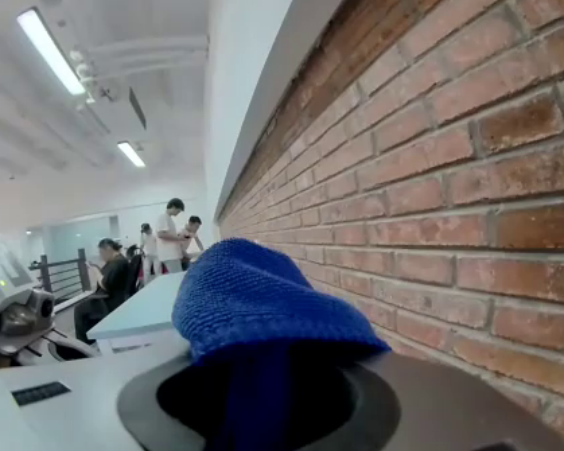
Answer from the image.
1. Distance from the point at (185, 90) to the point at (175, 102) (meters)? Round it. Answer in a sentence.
I'd say 0.3 meters.
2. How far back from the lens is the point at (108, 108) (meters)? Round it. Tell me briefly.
About 1.8 meters.
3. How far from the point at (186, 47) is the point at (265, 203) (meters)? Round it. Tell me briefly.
Close to 1.8 meters.
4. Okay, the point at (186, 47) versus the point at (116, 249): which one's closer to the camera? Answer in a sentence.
That's the point at (186, 47).
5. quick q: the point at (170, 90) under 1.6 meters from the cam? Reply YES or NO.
NO.
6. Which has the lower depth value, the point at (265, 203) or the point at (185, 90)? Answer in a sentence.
It's the point at (265, 203).
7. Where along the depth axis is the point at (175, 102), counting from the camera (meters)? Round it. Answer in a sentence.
The depth is 2.5 meters.
